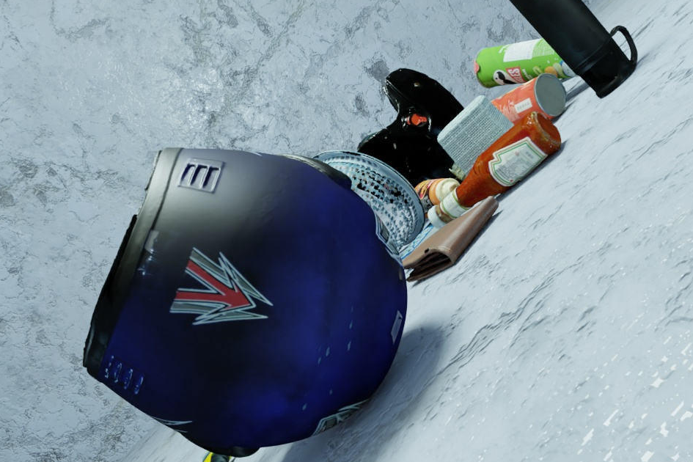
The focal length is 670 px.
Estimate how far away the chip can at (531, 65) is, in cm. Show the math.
Opposite edges: (473, 70), (563, 60)
Physical size parallel to the image plane ≈ 14.8 cm
Size in pixels = √((563 - 473)² + (70 - 60)²) = 91 px
Depth = focal length × physical size / size in pixels = 670 × 14.8 / 91 = 109.0 cm
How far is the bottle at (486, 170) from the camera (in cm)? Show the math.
Opposite edges: (430, 223), (553, 123)
Physical size parallel to the image plane ≈ 20.3 cm
Size in pixels = √((553 - 430)² + (223 - 123)²) = 159 px
Depth = focal length × physical size / size in pixels = 670 × 20.3 / 159 = 85.5 cm
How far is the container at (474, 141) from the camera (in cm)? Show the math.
Opposite edges: (503, 114), (451, 171)
Physical size parallel to the image plane ≈ 10.6 cm
Size in pixels = √((503 - 451)² + (171 - 114)²) = 77 px
Depth = focal length × physical size / size in pixels = 670 × 10.6 / 77 = 92.2 cm
